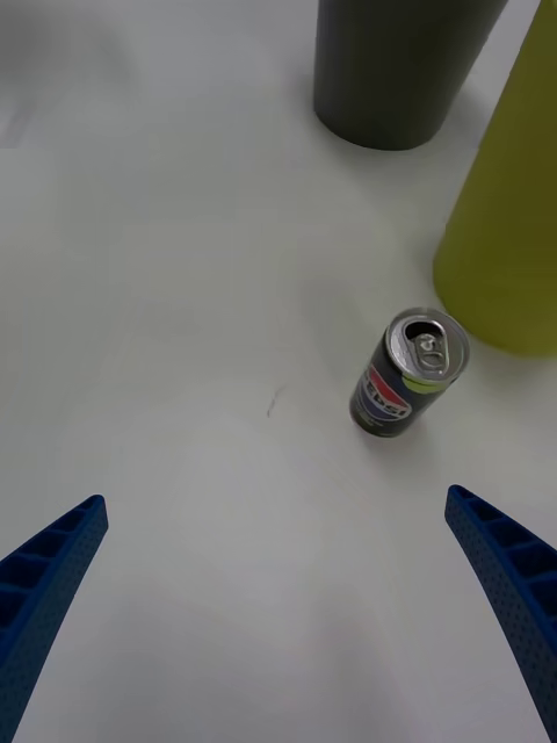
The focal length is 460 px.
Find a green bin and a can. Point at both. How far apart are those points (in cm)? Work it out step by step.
Green bin: at (511, 233), depth ~ 31.1 cm
Can: at (409, 372), depth ~ 26.5 cm
Gap across the image ~ 12.7 cm
Depth gap = 31.1 - 26.5 = 4.6 cm
Straight-line distance = sqrt(gap across the image**2 + depth gap**2) = sqrt(12.7**2 + 4.6**2) = 13.5 cm
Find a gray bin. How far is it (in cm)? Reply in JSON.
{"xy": [402, 70], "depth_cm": 42.5}
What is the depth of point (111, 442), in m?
0.319
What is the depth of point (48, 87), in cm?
48.9
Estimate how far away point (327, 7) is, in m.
0.419
